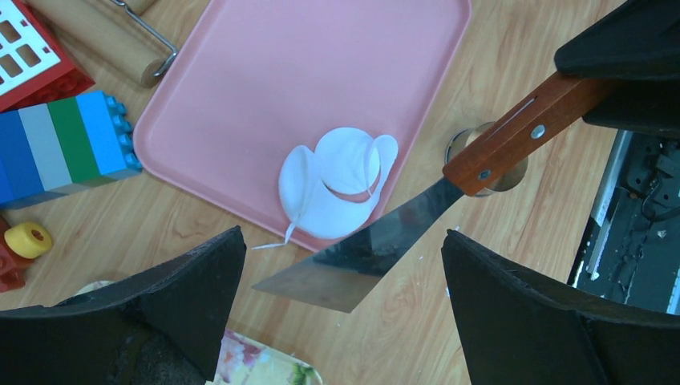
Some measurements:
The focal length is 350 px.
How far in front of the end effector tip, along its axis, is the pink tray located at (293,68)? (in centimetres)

21.6 centimetres.

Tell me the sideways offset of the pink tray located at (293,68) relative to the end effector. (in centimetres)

Left by 4.9 centimetres.

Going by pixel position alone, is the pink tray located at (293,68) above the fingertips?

Yes.

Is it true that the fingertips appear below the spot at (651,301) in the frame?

No.

